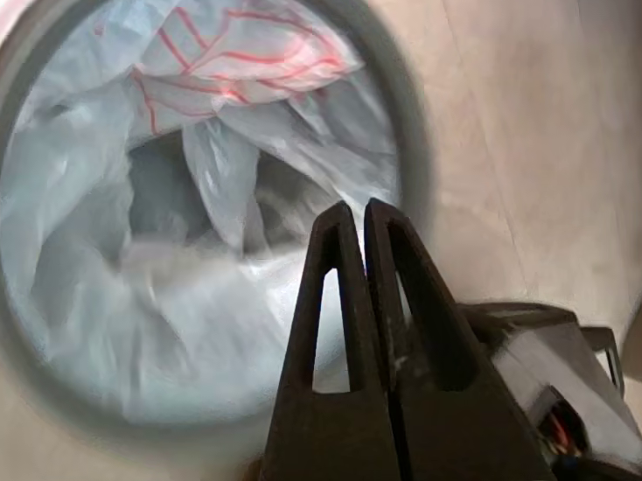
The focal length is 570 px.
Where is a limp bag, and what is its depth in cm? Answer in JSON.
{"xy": [247, 162], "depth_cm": 38.0}
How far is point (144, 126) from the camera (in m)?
0.34
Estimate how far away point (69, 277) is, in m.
0.27
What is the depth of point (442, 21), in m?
0.72
